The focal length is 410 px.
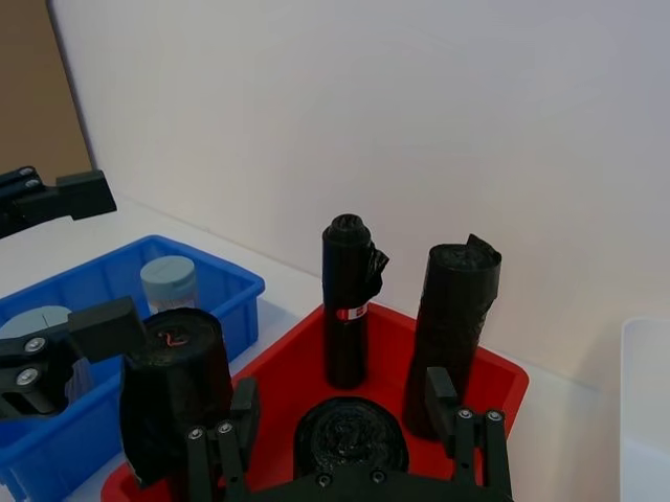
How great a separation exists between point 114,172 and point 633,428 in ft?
2.641

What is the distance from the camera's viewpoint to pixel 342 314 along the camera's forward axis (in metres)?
0.332

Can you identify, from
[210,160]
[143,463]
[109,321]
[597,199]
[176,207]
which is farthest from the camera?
[176,207]

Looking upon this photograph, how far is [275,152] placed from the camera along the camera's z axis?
49.5 centimetres

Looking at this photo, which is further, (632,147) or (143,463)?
(632,147)

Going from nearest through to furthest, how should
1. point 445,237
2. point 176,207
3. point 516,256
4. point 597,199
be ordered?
point 597,199 → point 516,256 → point 445,237 → point 176,207

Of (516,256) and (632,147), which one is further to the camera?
(516,256)

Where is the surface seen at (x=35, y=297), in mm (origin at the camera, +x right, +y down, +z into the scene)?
(-280, 44, 386)

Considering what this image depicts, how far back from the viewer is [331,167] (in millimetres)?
457

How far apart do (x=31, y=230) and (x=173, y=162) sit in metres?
0.253

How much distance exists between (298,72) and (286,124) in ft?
0.198

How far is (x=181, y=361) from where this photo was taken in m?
0.183

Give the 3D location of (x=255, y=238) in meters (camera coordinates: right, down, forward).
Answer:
(-0.108, -0.018, 0.583)

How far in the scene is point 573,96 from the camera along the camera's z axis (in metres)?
0.302

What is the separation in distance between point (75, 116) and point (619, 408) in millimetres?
850

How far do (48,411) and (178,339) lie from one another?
0.265 ft

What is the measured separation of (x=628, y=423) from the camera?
32.6 centimetres

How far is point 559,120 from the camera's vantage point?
1.029ft

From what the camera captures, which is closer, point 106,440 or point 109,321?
point 109,321

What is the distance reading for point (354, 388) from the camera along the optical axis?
0.378 m

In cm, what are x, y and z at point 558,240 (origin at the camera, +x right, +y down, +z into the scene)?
(19.4, -1.0, 35.1)

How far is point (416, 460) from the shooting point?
32.1 cm

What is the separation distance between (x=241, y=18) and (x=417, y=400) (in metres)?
0.423
